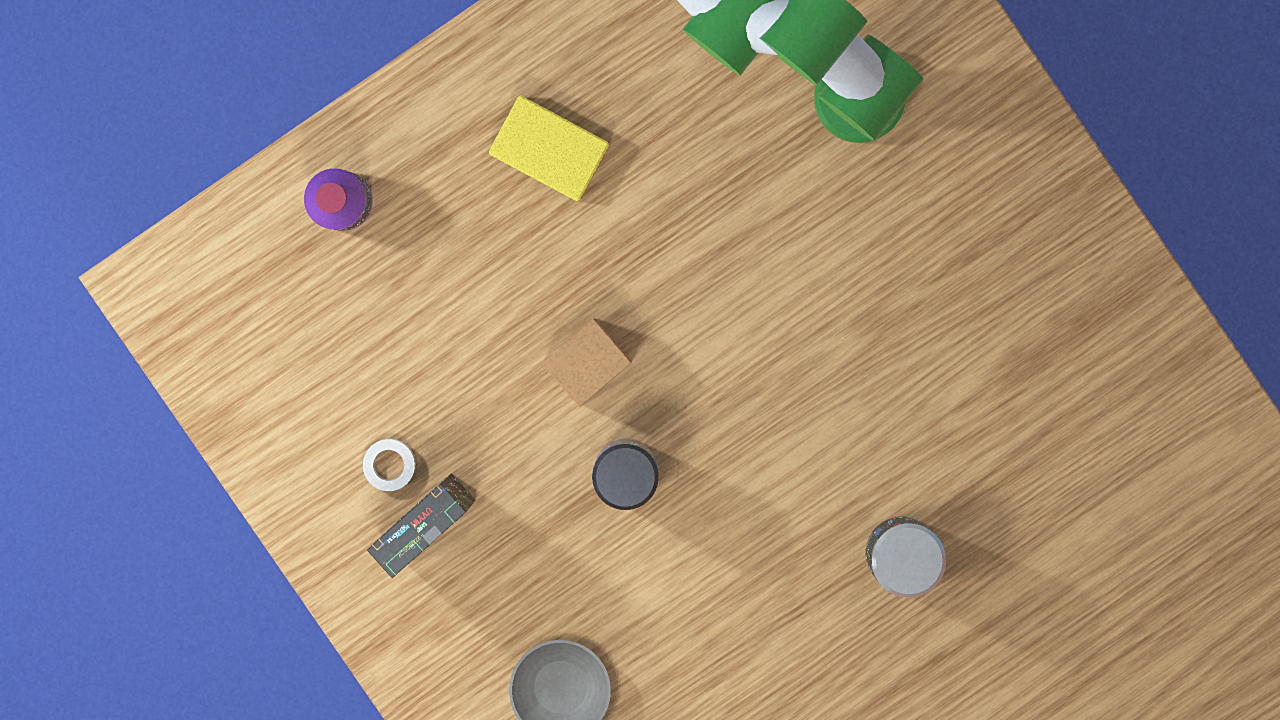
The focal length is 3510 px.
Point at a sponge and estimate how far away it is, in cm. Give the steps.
Pixel: (549, 148)
Edge pixels: (503, 124), (594, 172)
Apparent size = √((594 - 503)² + (172 - 124)²) = 103 px
Physical size ≈ 10.4 cm
Depth = focal length · physical size / apparent size = 3510 · 10.4 / 103 = 354.4 cm
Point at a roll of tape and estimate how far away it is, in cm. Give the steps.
Pixel: (374, 475)
Edge pixels: (363, 465), (415, 465)
Apparent size = 415 - 363 = 52 px
Physical size ≈ 5.3 cm
Depth = focal length · physical size / apparent size = 3510 · 5.3 / 52 = 357.8 cm
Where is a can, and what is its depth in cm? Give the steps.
Pixel: (905, 557)
Edge pixels: (876, 528), (934, 586)
Apparent size = √((934 - 876)² + (586 - 528)²) = 82 px
Physical size ≈ 8.3 cm
Depth = focal length · physical size / apparent size = 3510 · 8.3 / 82 = 355.3 cm
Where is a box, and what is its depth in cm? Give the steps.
Pixel: (587, 362)
Edge pixels: (561, 384), (613, 340)
Apparent size = √((613 - 561)² + (384 - 340)²) = 68 px
Physical size ≈ 6.9 cm
Depth = focal length · physical size / apparent size = 3510 · 6.9 / 68 = 356.2 cm
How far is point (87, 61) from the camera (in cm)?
436.4
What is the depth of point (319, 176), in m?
3.487
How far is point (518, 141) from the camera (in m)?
3.554
